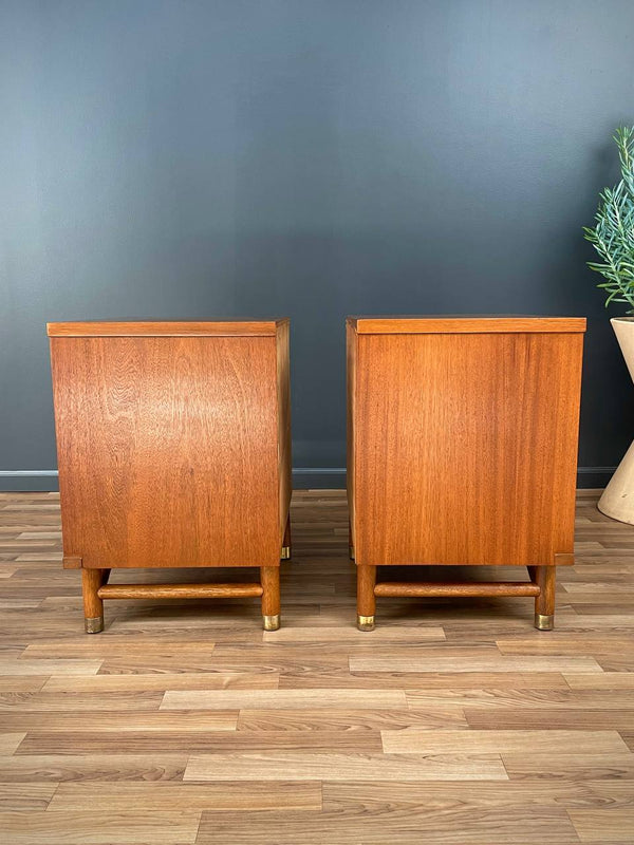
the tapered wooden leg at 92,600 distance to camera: 219.5 cm
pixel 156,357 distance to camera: 208.8 cm
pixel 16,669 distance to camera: 205.4 cm
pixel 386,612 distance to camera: 229.8 cm
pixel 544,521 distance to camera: 213.1 cm
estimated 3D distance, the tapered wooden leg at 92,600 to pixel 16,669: 20.6 cm
